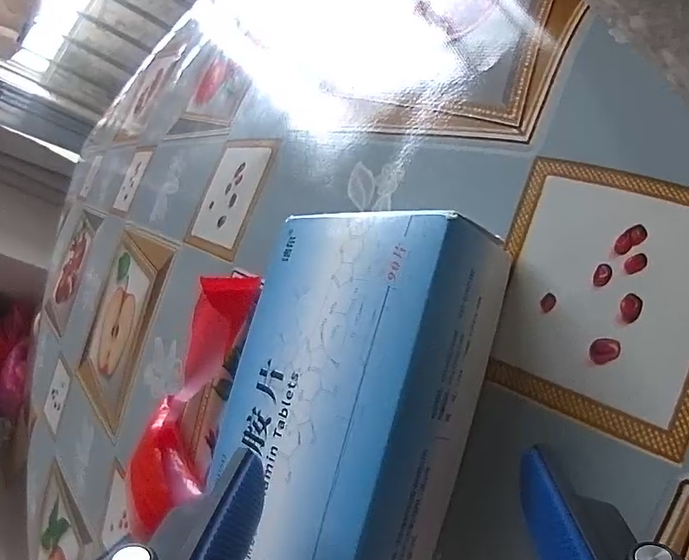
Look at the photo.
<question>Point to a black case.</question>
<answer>not in the image</answer>
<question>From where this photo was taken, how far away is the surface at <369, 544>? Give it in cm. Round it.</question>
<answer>10 cm</answer>
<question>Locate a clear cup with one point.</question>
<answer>not in view</answer>
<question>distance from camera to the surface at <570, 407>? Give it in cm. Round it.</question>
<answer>11 cm</answer>
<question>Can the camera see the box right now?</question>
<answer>yes</answer>
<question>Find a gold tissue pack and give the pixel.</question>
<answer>can't see any gold tissue pack</answer>
